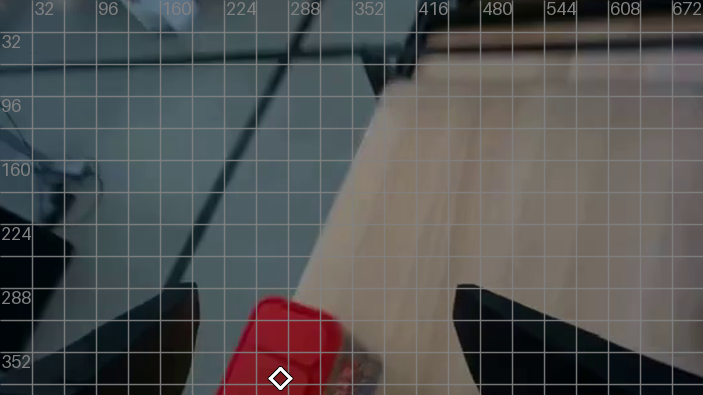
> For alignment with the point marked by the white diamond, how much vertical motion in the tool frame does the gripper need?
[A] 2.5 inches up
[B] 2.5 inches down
[B] 2.5 inches down
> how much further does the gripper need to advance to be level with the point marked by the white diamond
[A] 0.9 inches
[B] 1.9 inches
[B] 1.9 inches
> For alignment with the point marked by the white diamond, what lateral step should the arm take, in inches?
0.6 inches to the left.
